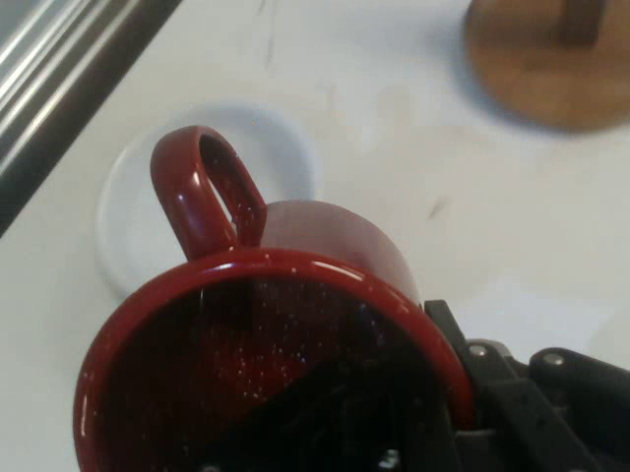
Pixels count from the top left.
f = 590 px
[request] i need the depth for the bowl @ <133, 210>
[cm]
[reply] 40.4
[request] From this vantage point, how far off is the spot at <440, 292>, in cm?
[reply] 35.4
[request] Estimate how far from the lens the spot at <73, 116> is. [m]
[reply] 0.472
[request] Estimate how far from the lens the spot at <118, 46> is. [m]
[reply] 0.486
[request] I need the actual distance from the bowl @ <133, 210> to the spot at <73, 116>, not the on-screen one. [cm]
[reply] 12.2
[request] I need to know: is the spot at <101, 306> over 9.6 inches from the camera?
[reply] Yes
